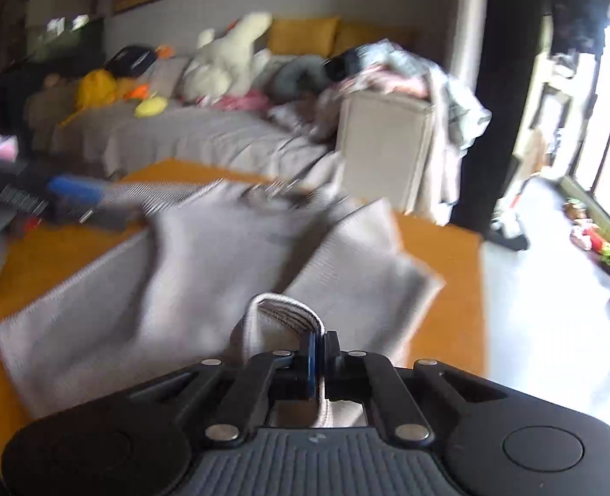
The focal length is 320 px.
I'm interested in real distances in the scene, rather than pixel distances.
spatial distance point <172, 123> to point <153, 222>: 106.8 cm
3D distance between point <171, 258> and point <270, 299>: 16.3 cm
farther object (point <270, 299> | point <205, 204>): point <205, 204>
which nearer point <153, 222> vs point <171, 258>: point <171, 258>
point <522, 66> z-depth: 91.5 cm
